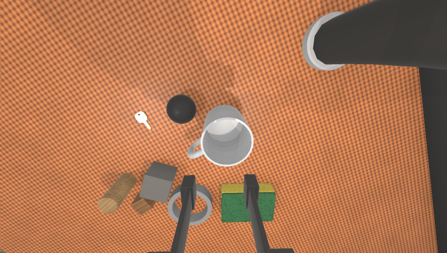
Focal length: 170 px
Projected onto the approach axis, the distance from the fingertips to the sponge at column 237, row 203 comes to 5.7 inches.
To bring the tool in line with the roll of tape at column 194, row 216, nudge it left.
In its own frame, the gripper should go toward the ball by 2.4 inches left and 1.6 inches up.
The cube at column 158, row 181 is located 7.8 inches from the end effector's fingertips.
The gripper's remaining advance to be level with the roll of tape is 6.6 inches.
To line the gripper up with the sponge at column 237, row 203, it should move 1.4 inches right and 6.4 inches down.
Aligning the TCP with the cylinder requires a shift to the left.
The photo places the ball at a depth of 11.1 inches.
